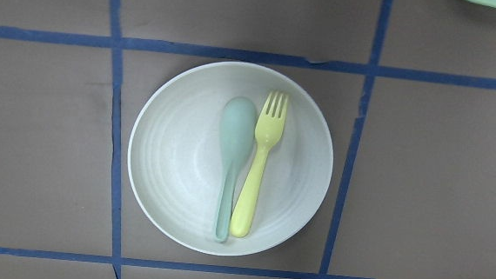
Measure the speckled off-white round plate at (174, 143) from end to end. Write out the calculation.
Actual span ≈ 19.7 cm
Endpoints: (128, 158), (332, 158)
Span in the image = 332 − 128 = 204 px
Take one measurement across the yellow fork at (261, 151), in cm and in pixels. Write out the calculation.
Actual span ≈ 15.3 cm
Endpoints: (234, 235), (281, 92)
Span in the image = √((281 − 234)² + (235 − 92)²) = 151 px
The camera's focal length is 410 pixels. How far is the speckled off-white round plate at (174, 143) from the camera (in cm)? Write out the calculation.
Depth = focal length × actual span / span in the image = 410 × 19.7 / 204 = 39.6 cm
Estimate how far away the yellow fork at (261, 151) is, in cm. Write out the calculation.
Depth = focal length × actual span / span in the image = 410 × 15.3 / 151 = 41.5 cm
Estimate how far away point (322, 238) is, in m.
0.459
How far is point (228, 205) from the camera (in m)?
0.430
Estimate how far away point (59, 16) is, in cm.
35.9
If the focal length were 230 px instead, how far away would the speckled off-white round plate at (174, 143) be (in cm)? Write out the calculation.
Depth = focal length × actual span / span in the image = 230 × 19.7 / 204 = 22.2 cm
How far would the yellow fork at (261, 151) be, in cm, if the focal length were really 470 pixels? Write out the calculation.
Depth = focal length × actual span / span in the image = 470 × 15.3 / 151 = 47.6 cm
